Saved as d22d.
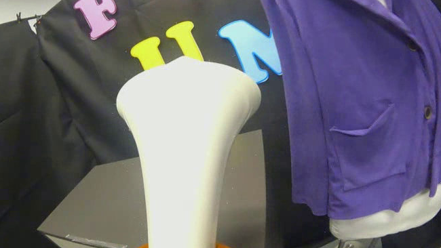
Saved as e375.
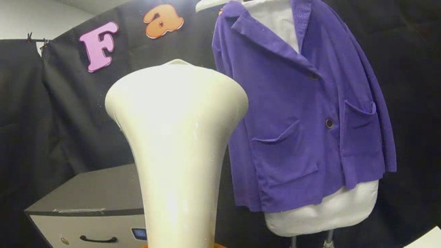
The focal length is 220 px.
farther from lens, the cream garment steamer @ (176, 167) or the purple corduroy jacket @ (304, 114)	purple corduroy jacket
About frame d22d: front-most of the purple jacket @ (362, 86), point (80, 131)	purple jacket @ (362, 86)
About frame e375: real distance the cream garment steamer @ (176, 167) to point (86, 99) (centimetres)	124.0
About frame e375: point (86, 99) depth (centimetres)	108.9
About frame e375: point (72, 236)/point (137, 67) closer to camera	point (72, 236)
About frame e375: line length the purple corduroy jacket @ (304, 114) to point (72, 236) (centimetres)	66.4
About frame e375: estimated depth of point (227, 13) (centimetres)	48.8
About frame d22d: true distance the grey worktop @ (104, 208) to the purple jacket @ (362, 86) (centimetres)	55.0
